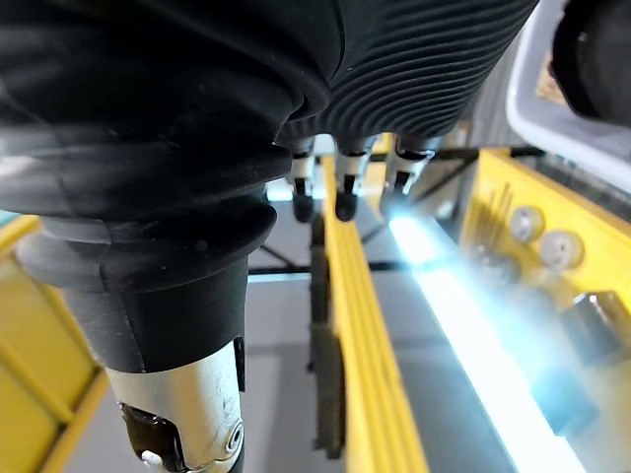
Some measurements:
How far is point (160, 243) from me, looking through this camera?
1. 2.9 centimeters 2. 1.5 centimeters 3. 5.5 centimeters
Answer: 3.
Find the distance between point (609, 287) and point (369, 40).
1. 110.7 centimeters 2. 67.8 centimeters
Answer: 2.
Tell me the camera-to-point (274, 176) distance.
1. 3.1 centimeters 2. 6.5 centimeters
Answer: 2.
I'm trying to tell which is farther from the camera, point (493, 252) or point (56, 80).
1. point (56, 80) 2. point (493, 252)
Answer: 2.
